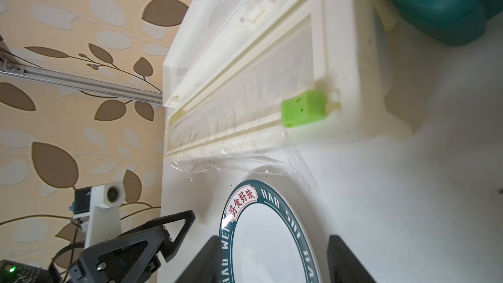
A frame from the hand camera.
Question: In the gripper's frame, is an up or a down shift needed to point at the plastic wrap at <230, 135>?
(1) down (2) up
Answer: 2

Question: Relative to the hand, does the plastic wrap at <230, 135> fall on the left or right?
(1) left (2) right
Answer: 1

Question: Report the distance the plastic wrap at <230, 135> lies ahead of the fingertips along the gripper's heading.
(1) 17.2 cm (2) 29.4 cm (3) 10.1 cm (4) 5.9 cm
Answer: 4

